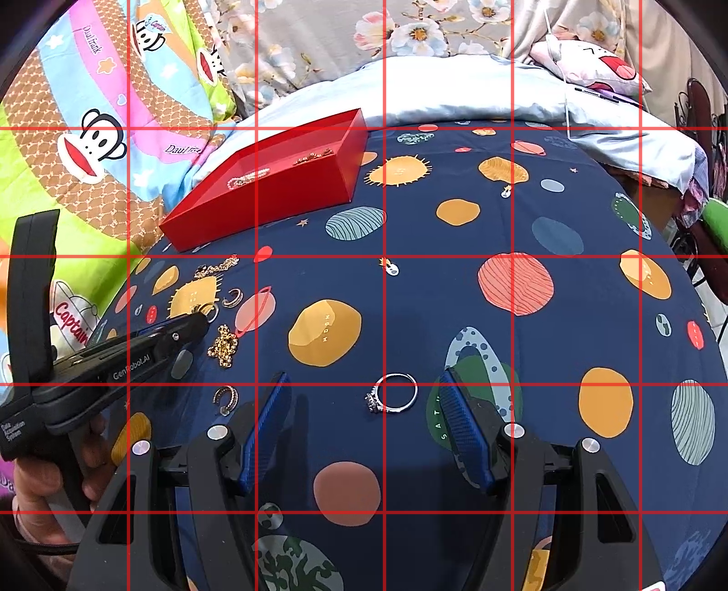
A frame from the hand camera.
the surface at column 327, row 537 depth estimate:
8.9 cm.
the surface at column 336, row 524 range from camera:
9.3 cm.
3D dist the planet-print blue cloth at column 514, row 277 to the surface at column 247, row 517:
19.4 cm.
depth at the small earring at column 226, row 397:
14.9 cm.
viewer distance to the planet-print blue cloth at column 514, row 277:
14.8 cm.
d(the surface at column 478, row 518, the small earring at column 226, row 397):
14.7 cm.
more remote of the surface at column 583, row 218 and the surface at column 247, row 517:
The surface at column 583, row 218.
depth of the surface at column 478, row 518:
8.1 cm.
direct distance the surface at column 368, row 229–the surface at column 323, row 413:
14.1 cm.
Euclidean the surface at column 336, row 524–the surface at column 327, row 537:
0.8 cm.
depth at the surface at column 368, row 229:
21.2 cm.
